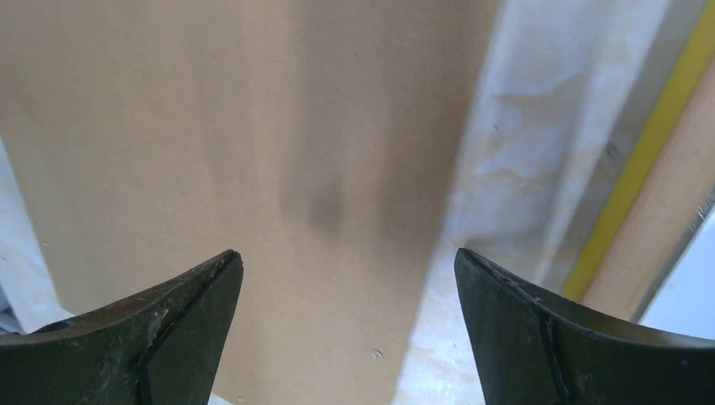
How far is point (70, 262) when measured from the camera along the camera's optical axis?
29.3 centimetres

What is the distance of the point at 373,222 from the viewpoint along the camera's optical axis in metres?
0.160

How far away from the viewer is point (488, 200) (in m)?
0.136

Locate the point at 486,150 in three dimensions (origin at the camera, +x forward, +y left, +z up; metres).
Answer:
(0.129, -0.045, 0.019)

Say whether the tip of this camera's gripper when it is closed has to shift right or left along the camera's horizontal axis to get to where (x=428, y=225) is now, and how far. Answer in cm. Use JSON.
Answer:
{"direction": "right", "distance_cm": 3.3}

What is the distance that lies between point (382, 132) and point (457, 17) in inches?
1.85

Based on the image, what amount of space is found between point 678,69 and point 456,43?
61 mm

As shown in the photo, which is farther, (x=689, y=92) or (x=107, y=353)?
(x=689, y=92)

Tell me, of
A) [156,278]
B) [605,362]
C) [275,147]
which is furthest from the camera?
[156,278]

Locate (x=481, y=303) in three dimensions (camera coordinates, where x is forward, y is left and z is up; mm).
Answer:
(118, -40, -32)

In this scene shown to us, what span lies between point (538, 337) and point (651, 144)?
6.9 cm

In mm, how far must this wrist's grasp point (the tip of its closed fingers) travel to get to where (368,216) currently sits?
21

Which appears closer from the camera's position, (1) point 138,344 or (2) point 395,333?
(1) point 138,344

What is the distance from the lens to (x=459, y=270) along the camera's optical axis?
0.467ft

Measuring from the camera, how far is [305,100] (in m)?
0.149

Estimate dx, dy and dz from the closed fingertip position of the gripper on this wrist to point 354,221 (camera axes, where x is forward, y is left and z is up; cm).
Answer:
(1.5, -0.2, 1.3)

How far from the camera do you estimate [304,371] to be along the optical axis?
0.738 feet

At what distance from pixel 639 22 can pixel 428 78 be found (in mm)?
60

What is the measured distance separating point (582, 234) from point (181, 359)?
0.133 metres

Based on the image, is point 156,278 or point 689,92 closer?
point 689,92

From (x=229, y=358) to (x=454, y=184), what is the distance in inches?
8.11

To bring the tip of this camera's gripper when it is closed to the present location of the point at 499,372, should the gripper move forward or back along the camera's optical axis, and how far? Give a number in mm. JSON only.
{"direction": "back", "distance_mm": 45}

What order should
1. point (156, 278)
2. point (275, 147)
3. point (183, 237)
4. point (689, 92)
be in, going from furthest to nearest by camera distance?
1. point (156, 278)
2. point (183, 237)
3. point (275, 147)
4. point (689, 92)

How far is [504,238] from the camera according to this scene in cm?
13.9

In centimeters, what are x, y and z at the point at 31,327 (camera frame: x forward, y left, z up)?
(39.0, 35.3, -13.3)

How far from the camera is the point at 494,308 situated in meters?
0.108

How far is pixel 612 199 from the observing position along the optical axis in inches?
4.60
